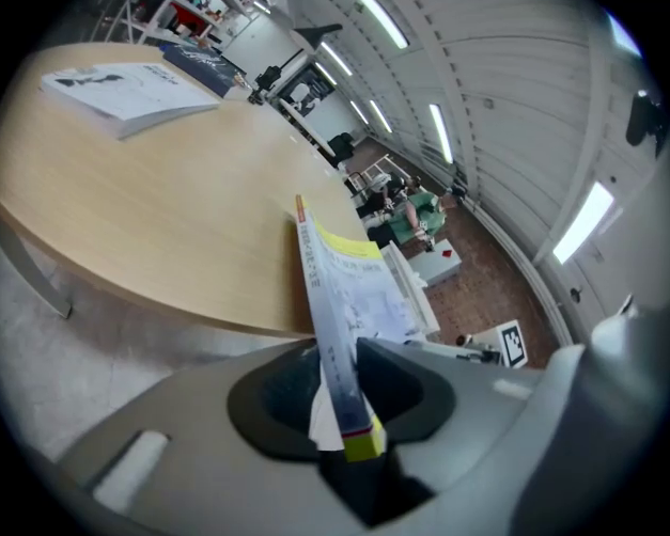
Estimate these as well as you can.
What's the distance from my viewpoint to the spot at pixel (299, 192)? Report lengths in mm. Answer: 310 mm
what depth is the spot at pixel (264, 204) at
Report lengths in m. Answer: 0.198 m
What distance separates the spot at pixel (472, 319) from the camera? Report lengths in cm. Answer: 225.2 cm
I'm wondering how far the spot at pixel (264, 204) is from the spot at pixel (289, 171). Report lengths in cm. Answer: 18.3 cm
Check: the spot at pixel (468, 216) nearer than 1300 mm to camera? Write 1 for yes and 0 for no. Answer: 0
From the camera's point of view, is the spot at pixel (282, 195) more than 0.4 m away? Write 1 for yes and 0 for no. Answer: 0
